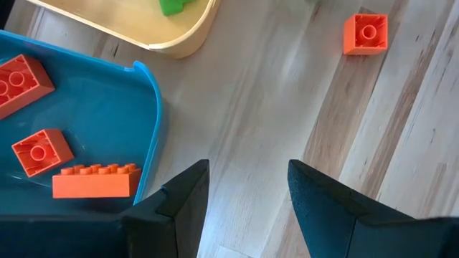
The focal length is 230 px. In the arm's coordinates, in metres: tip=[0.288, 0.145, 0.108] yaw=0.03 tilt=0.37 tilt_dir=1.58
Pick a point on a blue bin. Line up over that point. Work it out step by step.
Blue bin: at (102, 106)
Going straight down, the gripper lands at: (240, 153)
Error right in the picture ≈ -0.135 m
Error up in the picture ≈ 0.047 m
Picture right, in the arm's axes = (cos(yaw), sin(yaw)) = (cos(0.03), sin(0.03)) = (1.000, 0.030)
Picture up, in the arm's axes = (-sin(yaw), cos(yaw)) = (-0.030, 1.000)
Move = error right × picture right + error up × picture up = -0.135 × (1.000, 0.030) + 0.047 × (-0.030, 1.000) = (-0.136, 0.043) m
Target = tip + move = (0.288, 0.145) + (-0.136, 0.043) = (0.152, 0.188) m
Length of the move = √((-0.136)² + 0.043²) = 0.143 m
Lined up to begin with (within 0.02 m)? 0.143 ≥ 0.02, so no
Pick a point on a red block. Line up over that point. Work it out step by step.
Red block: at (41, 150)
Going straight down, the gripper lands at: (240, 153)
Error right in the picture ≈ -0.181 m
Error up in the picture ≈ 0.004 m
Picture right, in the arm's axes = (cos(yaw), sin(yaw)) = (cos(0.03), sin(0.03)) = (1.000, 0.030)
Picture up, in the arm's axes = (-sin(yaw), cos(yaw)) = (-0.030, 1.000)
Move = error right × picture right + error up × picture up = -0.181 × (1.000, 0.030) + 0.004 × (-0.030, 1.000) = (-0.181, -0.001) m
Target = tip + move = (0.288, 0.145) + (-0.181, -0.001) = (0.107, 0.144) m
Length of the move = √((-0.181)² + (-0.001)²) = 0.181 m
Lined up to begin with (within 0.02 m)? 0.181 ≥ 0.02, so no
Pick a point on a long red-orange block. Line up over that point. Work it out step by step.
Long red-orange block: at (96, 181)
Going straight down, the gripper lands at: (240, 153)
Error right in the picture ≈ -0.124 m
Error up in the picture ≈ -0.020 m
Picture right, in the arm's axes = (cos(yaw), sin(yaw)) = (cos(0.03), sin(0.03)) = (1.000, 0.030)
Picture up, in the arm's axes = (-sin(yaw), cos(yaw)) = (-0.030, 1.000)
Move = error right × picture right + error up × picture up = -0.124 × (1.000, 0.030) + (-0.020) × (-0.030, 1.000) = (-0.123, -0.024) m
Target = tip + move = (0.288, 0.145) + (-0.123, -0.024) = (0.165, 0.121) m
Length of the move = √((-0.123)² + (-0.024)²) = 0.125 m
Lined up to begin with (within 0.02 m)? 0.125 ≥ 0.02, so no
